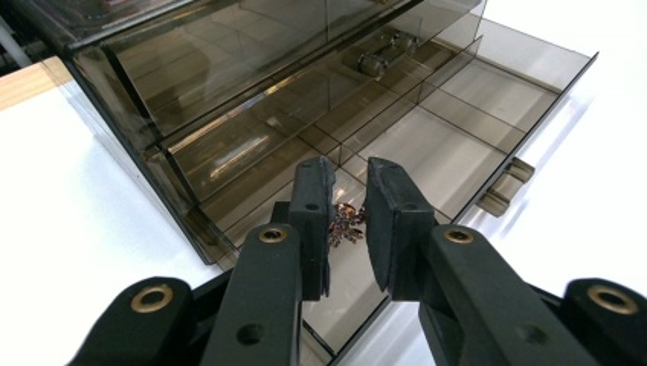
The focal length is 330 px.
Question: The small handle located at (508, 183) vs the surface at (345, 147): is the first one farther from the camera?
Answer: no

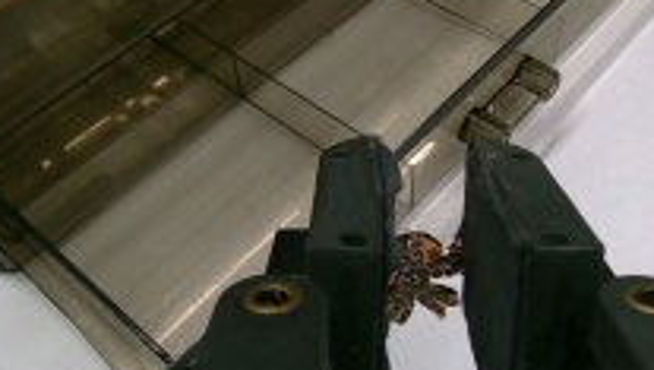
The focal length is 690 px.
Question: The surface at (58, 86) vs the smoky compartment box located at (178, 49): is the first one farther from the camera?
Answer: no

